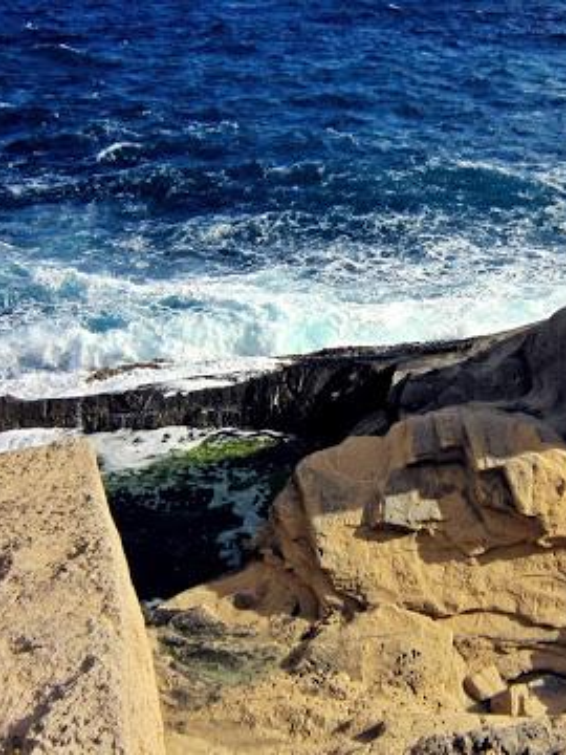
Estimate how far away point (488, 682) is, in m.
5.355
